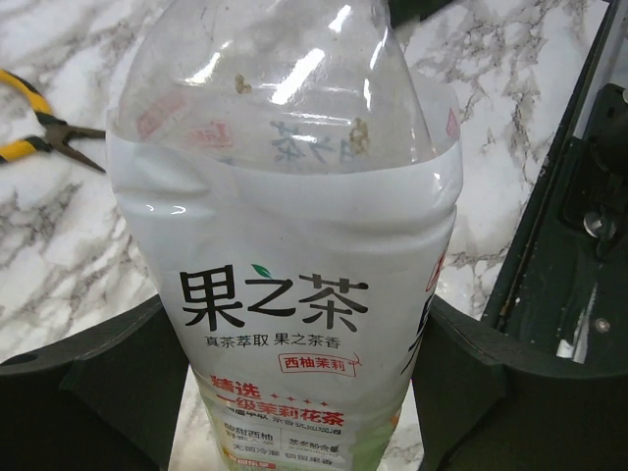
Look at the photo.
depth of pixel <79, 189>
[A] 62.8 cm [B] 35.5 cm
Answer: [B] 35.5 cm
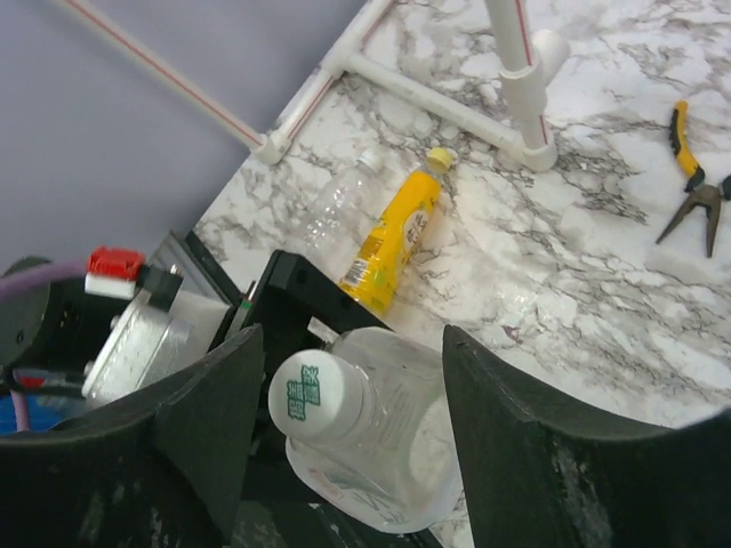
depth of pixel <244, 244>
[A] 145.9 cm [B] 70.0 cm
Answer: [B] 70.0 cm
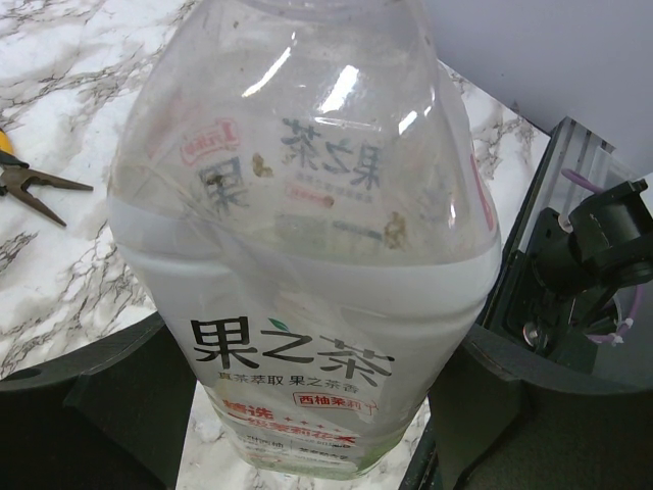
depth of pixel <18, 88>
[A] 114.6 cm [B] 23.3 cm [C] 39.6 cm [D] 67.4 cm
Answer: [C] 39.6 cm
